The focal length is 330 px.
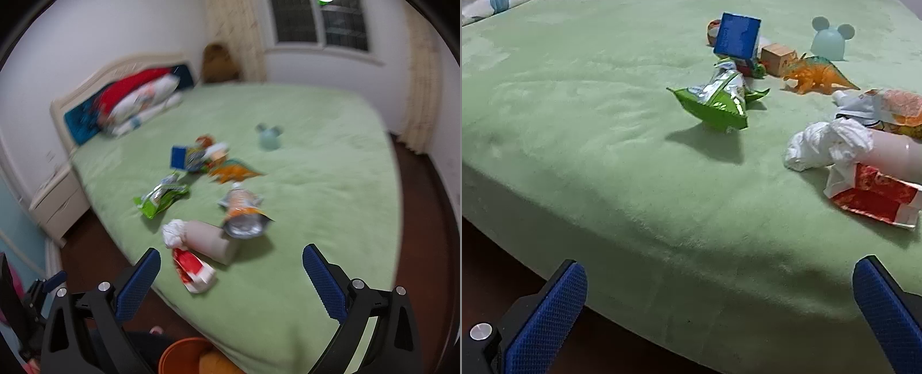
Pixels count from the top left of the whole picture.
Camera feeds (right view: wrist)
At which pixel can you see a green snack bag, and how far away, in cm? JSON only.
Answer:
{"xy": [719, 98], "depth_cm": 28.6}

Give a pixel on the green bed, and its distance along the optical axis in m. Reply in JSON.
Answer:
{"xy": [588, 121], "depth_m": 0.344}

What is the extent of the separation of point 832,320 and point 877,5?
1315 mm

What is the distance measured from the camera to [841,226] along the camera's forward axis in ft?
0.77

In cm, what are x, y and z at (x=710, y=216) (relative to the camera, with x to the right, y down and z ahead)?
(1.4, 2.3, 25.8)

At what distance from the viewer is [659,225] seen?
10.63 inches

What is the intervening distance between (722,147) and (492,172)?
10.71 inches

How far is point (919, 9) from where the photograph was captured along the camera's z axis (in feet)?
5.51

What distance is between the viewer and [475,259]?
2.715 ft

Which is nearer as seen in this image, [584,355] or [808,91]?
[808,91]

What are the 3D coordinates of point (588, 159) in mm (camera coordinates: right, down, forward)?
(-100, -26, 308)

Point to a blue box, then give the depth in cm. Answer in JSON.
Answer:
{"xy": [737, 34], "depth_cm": 35.8}

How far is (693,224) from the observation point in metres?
0.26

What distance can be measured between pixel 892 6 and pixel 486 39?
149.8 cm

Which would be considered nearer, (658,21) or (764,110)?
(764,110)

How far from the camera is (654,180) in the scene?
283 millimetres

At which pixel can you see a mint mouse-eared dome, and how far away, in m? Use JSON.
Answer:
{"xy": [831, 39], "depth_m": 0.509}

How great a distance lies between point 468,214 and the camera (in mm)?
494

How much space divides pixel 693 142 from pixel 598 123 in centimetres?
11.0

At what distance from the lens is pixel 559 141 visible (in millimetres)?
328

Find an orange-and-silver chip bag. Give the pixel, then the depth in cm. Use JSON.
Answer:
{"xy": [904, 107], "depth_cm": 25.8}

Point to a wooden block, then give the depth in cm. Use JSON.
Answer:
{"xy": [778, 57], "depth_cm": 42.4}

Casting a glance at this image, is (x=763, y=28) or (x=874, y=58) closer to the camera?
(x=874, y=58)
